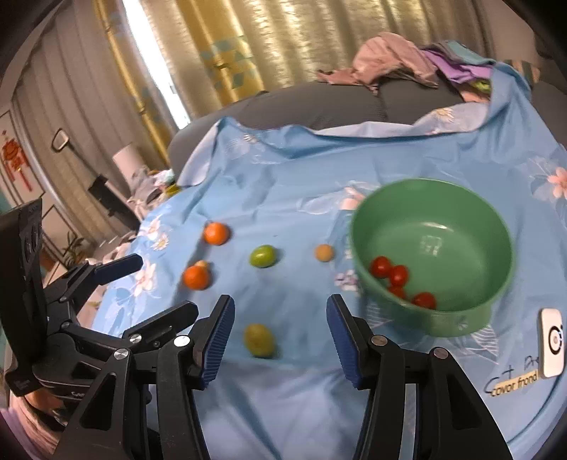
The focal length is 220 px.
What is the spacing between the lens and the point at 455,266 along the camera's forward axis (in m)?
0.220

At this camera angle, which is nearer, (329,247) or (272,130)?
(329,247)

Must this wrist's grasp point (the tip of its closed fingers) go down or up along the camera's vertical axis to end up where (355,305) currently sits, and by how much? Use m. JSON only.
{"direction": "down", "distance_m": 0.029}

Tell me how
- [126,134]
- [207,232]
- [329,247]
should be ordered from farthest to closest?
[126,134] → [207,232] → [329,247]

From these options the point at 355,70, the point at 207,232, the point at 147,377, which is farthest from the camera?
the point at 355,70

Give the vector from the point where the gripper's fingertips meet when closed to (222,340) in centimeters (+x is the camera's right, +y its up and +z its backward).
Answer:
(-2.8, -0.7, 4.1)

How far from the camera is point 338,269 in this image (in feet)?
0.896

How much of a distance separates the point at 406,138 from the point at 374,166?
6.95 inches

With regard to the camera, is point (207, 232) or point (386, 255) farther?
point (207, 232)

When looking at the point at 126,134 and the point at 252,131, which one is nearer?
the point at 252,131

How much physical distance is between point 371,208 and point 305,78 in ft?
2.984

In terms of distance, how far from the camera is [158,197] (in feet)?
2.466

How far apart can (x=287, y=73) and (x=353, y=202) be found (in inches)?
33.44

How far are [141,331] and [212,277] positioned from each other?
0.270 metres

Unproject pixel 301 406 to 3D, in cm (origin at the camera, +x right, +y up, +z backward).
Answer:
(1.9, -16.7, -17.6)

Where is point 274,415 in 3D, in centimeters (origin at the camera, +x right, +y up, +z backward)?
(-0.9, -18.1, -17.6)

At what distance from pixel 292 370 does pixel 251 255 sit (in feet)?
0.631

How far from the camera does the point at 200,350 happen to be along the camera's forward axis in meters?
0.070

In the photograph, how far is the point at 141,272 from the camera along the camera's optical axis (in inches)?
17.02

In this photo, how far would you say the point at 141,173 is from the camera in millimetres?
735

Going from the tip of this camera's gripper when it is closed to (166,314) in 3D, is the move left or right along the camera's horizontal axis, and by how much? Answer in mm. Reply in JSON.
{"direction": "left", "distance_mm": 70}

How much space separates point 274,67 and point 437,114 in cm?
75.3

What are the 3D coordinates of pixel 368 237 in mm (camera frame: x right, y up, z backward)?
(114, 7, -274)

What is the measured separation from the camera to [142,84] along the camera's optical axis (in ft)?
2.527

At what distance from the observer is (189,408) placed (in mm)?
44

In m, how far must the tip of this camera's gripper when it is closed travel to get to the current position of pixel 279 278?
0.189

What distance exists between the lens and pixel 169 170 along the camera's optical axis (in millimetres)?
778
